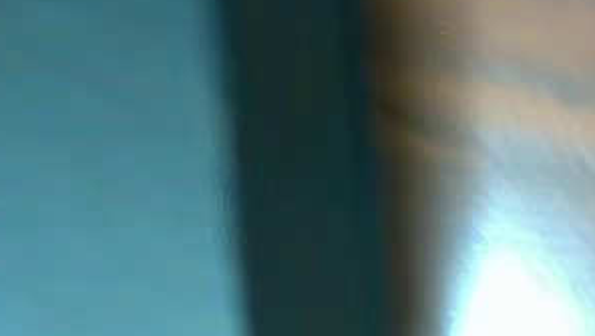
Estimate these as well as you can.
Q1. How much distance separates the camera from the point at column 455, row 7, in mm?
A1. 189 mm

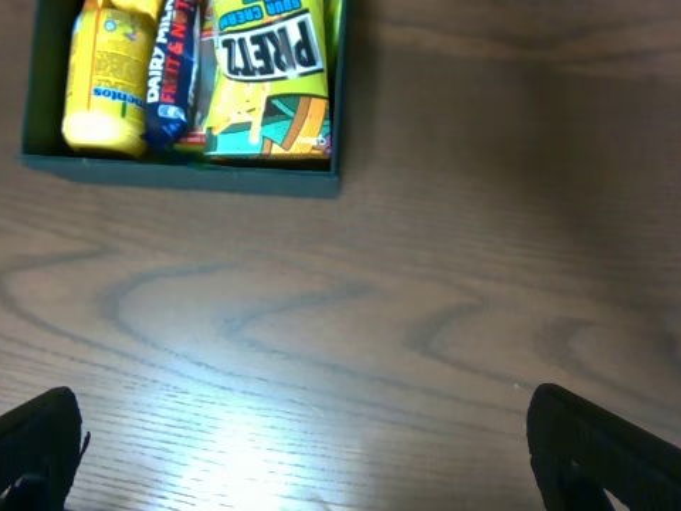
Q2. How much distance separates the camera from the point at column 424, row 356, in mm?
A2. 343 mm

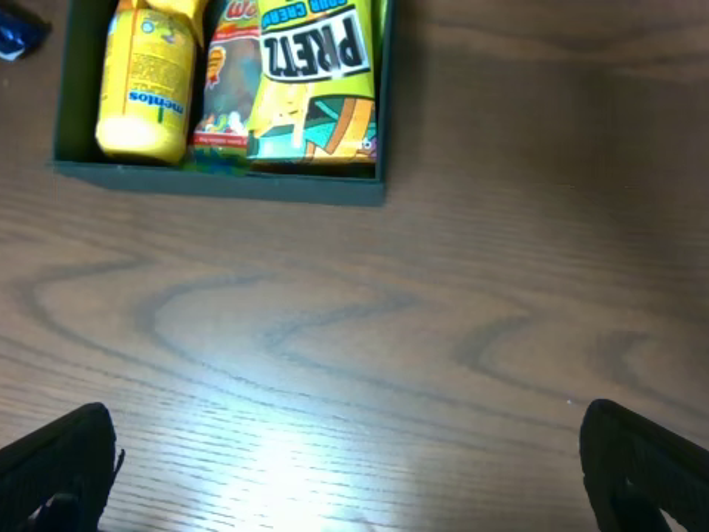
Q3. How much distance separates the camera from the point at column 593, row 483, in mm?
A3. 89 mm

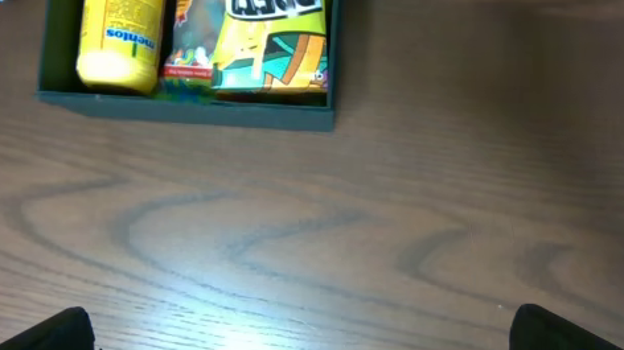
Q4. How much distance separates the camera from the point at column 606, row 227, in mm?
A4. 336 mm

